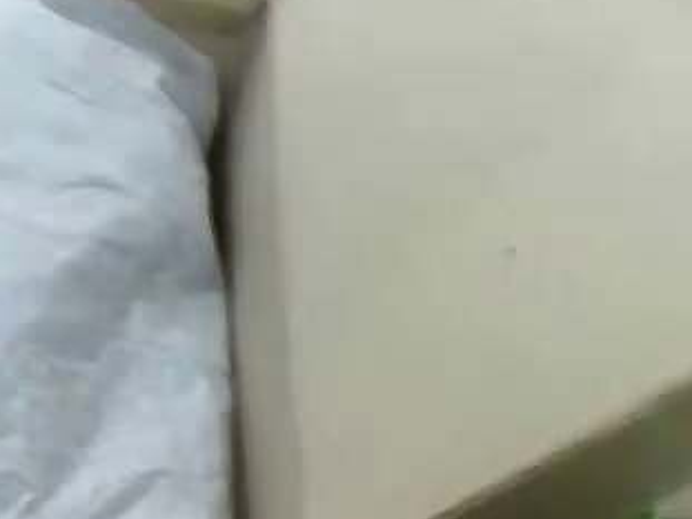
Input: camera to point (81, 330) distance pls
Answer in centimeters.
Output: That's 24cm.
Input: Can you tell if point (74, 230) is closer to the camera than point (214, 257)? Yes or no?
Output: yes
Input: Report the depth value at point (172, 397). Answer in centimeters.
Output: Somewhere near 26cm.
